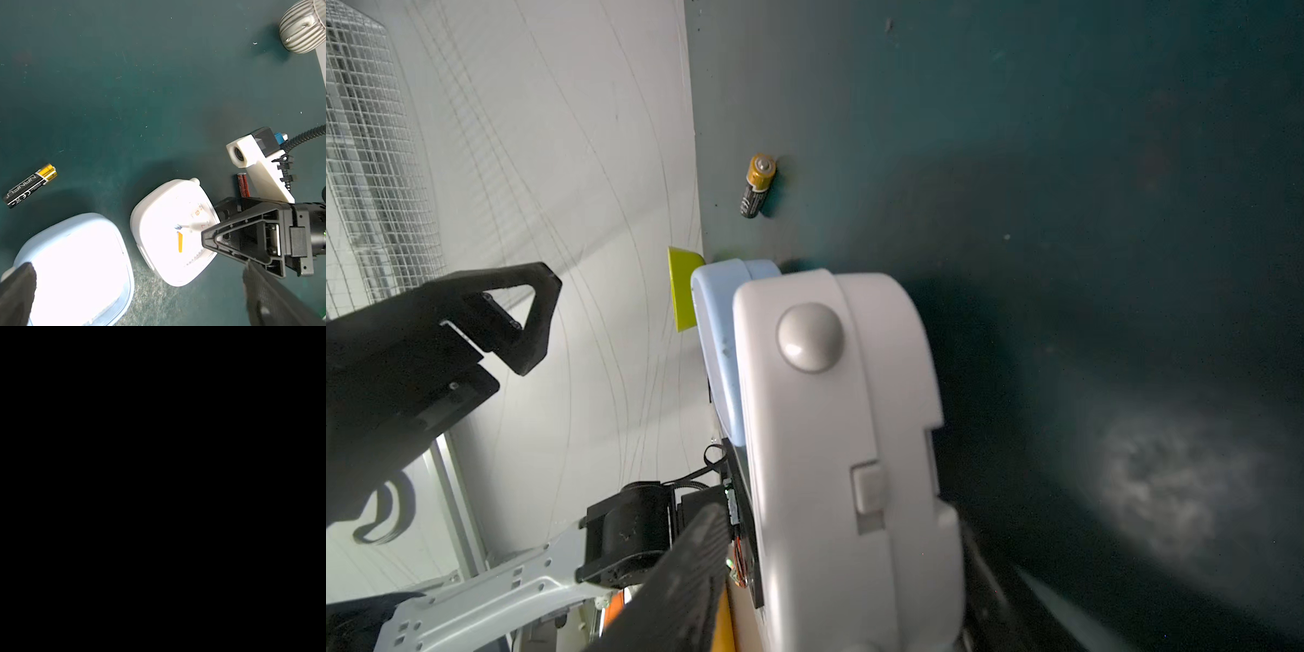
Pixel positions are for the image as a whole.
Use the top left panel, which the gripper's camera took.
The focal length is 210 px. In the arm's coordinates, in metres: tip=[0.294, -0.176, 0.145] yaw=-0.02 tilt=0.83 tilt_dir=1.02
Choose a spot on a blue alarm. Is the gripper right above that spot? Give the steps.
Blue alarm: at (75, 279)
Where the gripper would land: (86, 247)
Gap right in the image ≈ -0.008 m
Gap up in the image ≈ -0.022 m
Image right, in the arm's axes = (cos(yaw), sin(yaw)) = (cos(-0.02), sin(-0.02)) = (1.000, -0.020)
Image up, in the arm's axes = (-sin(yaw), cos(yaw)) = (0.020, 1.000)
Move = gap right * image right + gap up * image up = -0.008 * (1.000, -0.020) + (-0.022) * (0.020, 1.000) = (-0.008, -0.022) m
Goal = tip + move = (0.294, -0.176) + (-0.008, -0.022) = (0.286, -0.198) m
Distance to move = sqrt((-0.008)^2 + (-0.022)^2) = 0.023 m
Lined up (within 0.02 m)? 0.023 >= 0.02, so no
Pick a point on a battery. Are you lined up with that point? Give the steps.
Battery: at (30, 187)
Where the gripper would land: (86, 247)
Gap right in the image ≈ -0.046 m
Gap up in the image ≈ 0.048 m
Image right, in the arm's axes = (cos(yaw), sin(yaw)) = (cos(-0.02), sin(-0.02)) = (1.000, -0.020)
Image up, in the arm's axes = (-sin(yaw), cos(yaw)) = (0.020, 1.000)
Move = gap right * image right + gap up * image up = -0.046 * (1.000, -0.020) + 0.048 * (0.020, 1.000) = (-0.045, 0.049) m
Goal = tip + move = (0.294, -0.176) + (-0.045, 0.049) = (0.249, -0.127) m
Distance to move = sqrt((-0.045)^2 + 0.049^2) = 0.067 m
Lined up (within 0.02 m)? 0.067 >= 0.02, so no
